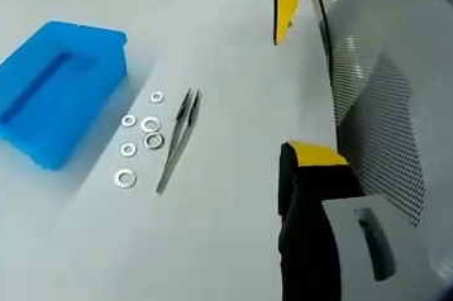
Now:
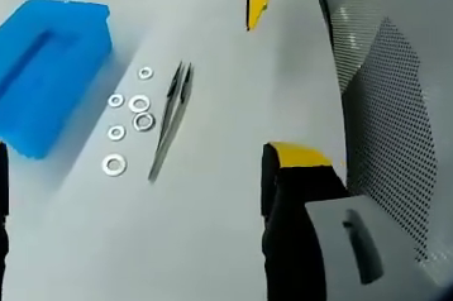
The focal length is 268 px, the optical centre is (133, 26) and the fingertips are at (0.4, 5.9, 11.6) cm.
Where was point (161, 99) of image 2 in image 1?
[170, 121]
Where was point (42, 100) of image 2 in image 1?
[63, 116]
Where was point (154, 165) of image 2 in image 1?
[162, 179]
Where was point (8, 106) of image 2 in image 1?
[26, 120]
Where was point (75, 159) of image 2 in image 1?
[89, 172]
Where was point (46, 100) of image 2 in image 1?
[66, 117]
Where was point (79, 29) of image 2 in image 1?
[96, 53]
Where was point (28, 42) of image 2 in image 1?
[46, 62]
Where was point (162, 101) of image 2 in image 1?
[171, 123]
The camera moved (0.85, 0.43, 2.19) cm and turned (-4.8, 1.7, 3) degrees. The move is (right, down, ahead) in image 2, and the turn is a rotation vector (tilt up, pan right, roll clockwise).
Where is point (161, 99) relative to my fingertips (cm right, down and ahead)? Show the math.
In image 1: (170, 121)
Lens distortion: small
Without the rotation = (170, 121) rotated by (4.8, -1.7, -3) degrees = (165, 94)
Disparity in y = 94 - 99 = -5 px, too small to triangulate
Depth by eye ≈ 23.6 cm
Right of the camera ≈ 2.5 cm
Down from the camera ≈ 6.6 cm
Offset = (right, down, depth) - fingertips = (2.5, 6.6, 23.6) - (0.4, 5.9, 11.6) = (2.1, 0.7, 12.0) cm
Is that point where the fingertips would close? no
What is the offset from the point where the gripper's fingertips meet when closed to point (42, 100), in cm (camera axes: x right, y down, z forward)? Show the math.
In image 1: (63, 116)
Lens distortion: too large to triangulate
Depth by eye ≈ 19.6 cm
Right of the camera ≈ -7.1 cm
Down from the camera ≈ 5.8 cm
Offset = (right, down, depth) - fingertips = (-7.1, 5.8, 19.6) - (0.4, 5.9, 11.6) = (-7.5, -0.1, 8.0) cm
Is that point where the fingertips would close? no
